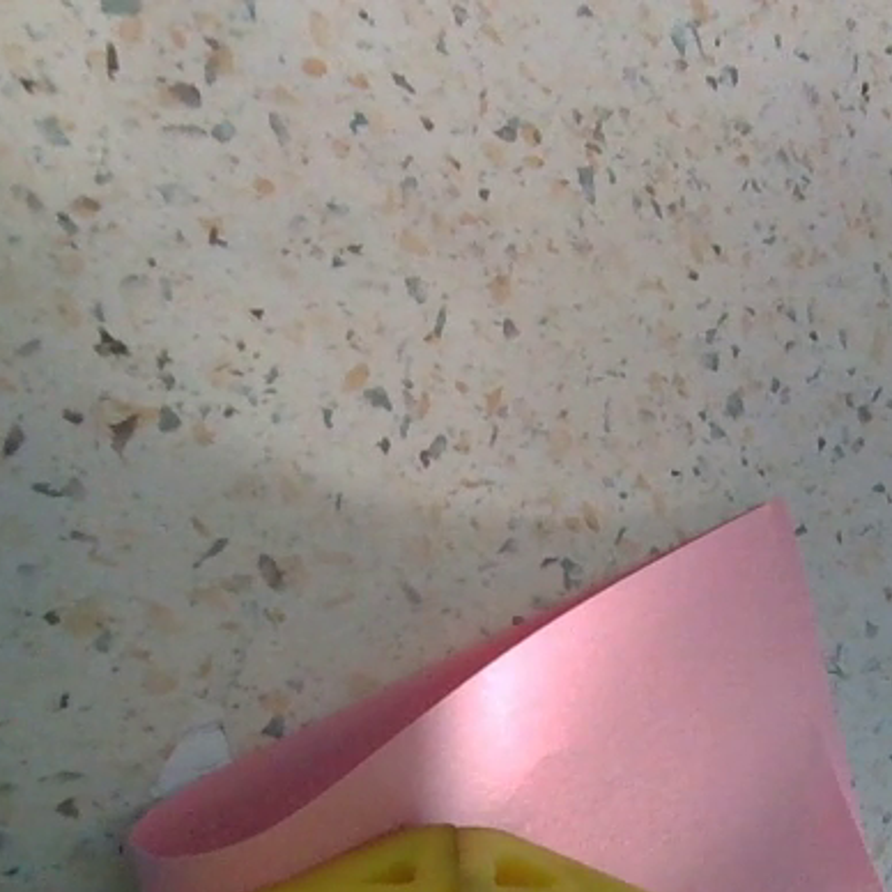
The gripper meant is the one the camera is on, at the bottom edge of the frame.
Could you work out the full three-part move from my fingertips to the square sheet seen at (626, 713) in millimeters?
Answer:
Move the gripper 21 millimetres to the right, 6 millimetres up and 21 millimetres forward.
